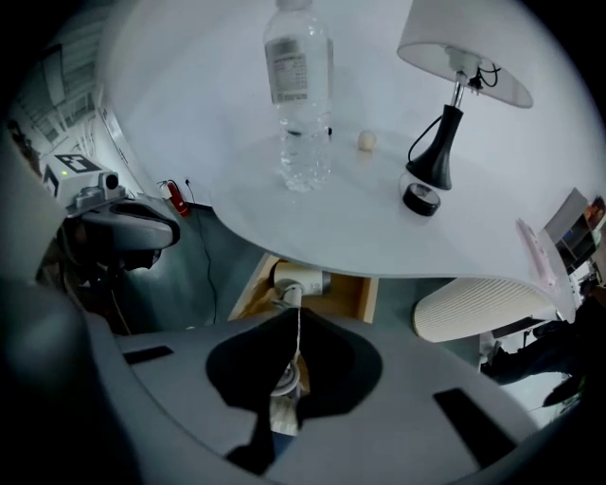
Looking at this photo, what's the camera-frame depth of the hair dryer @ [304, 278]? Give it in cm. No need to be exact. 28 cm
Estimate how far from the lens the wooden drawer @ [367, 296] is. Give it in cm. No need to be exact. 23 cm
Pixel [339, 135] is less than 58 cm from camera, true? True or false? true
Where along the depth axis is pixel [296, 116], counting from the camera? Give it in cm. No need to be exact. 11 cm
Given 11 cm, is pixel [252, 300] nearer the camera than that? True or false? false
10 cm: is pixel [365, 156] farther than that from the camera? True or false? true
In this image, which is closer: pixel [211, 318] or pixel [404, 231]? pixel [404, 231]
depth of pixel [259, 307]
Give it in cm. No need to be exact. 29 cm
